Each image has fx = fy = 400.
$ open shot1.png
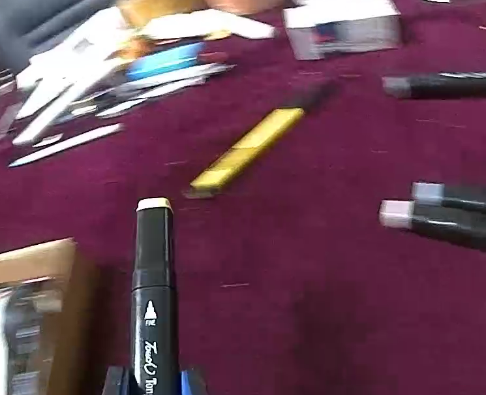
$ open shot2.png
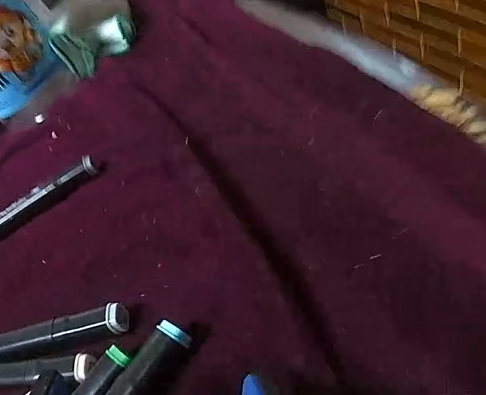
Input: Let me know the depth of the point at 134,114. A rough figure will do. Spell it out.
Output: Twenty-seven centimetres
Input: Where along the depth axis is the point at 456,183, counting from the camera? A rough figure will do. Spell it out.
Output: Fifteen centimetres
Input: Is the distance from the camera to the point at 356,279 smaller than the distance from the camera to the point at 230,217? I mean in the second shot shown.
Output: Yes
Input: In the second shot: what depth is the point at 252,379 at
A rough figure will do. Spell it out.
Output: Eleven centimetres
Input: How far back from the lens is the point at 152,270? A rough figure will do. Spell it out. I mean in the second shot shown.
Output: Nineteen centimetres
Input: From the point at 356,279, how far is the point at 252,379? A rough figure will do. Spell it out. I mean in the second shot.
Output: Six centimetres
